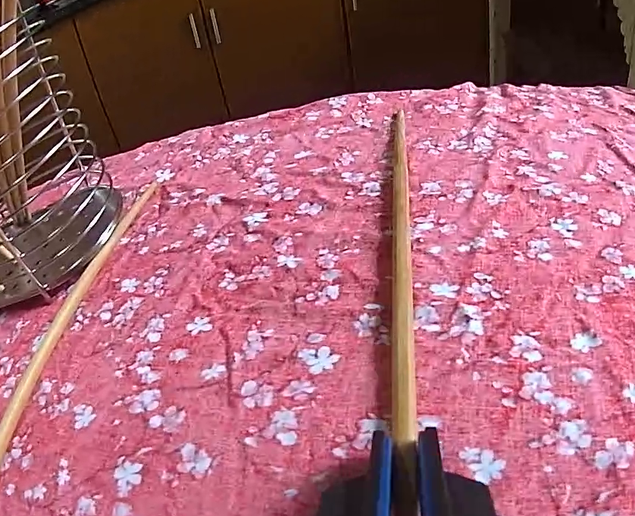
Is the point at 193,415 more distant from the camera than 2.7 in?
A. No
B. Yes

B.

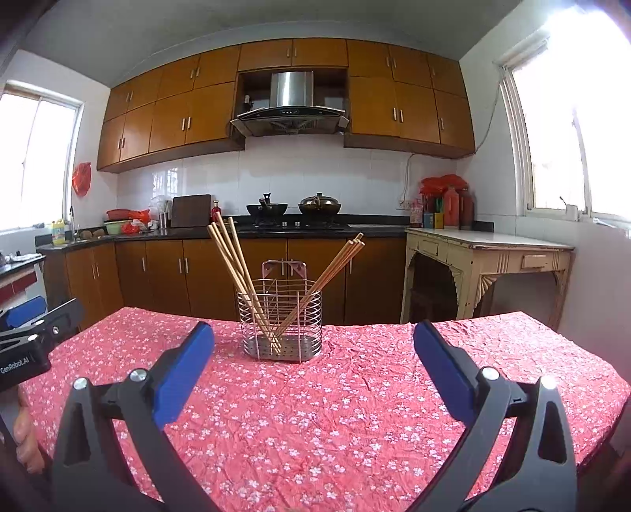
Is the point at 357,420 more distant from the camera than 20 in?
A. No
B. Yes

A.

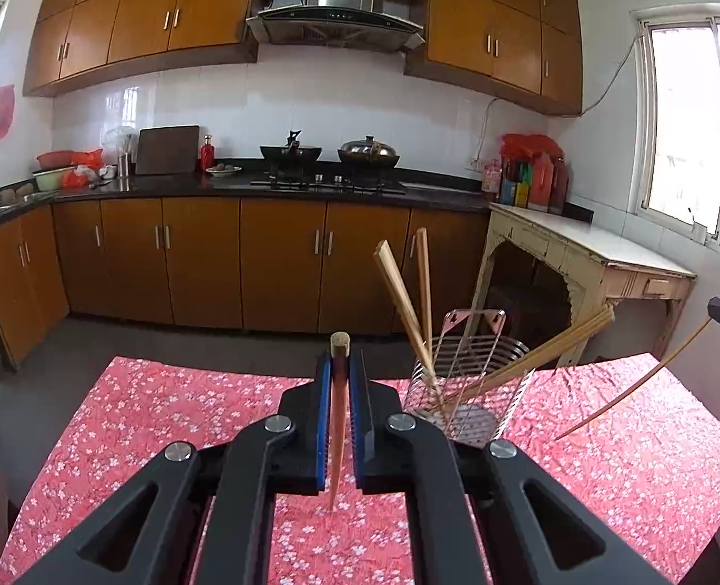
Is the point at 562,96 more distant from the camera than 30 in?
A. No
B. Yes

B.

